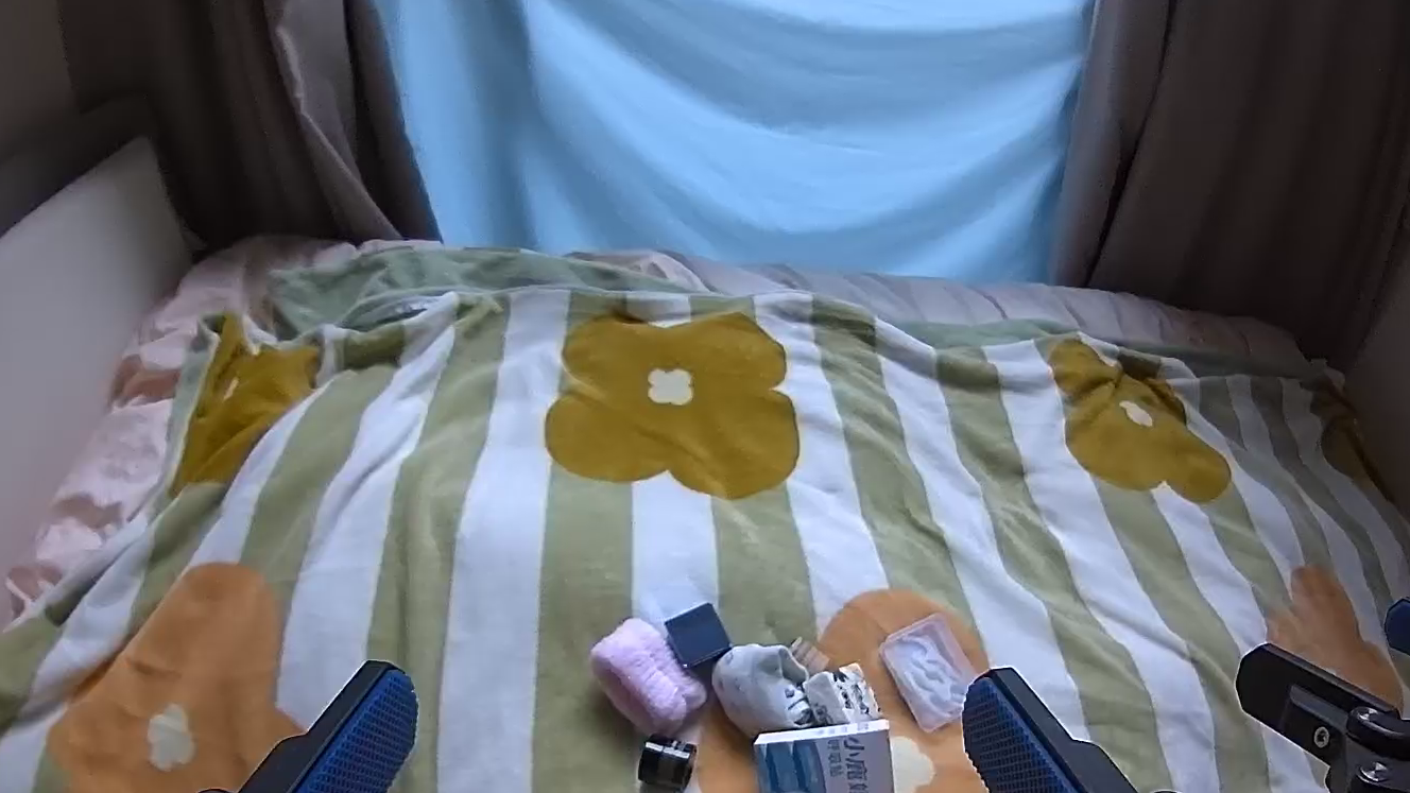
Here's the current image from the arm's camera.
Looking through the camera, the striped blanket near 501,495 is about 57.0 cm away.
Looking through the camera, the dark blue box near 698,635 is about 47.5 cm away.
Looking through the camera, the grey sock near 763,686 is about 44.0 cm away.
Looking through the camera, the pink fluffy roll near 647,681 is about 44.9 cm away.
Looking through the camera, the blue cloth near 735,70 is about 79.4 cm away.
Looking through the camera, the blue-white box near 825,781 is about 37.8 cm away.
